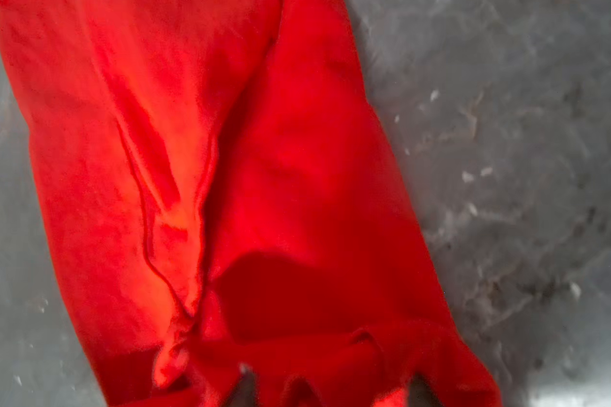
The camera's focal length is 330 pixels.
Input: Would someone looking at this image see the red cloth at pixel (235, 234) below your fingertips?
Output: No.
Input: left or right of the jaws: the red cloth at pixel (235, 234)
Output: For the red cloth, it's left.
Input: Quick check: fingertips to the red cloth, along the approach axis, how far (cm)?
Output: 6.3 cm or so.
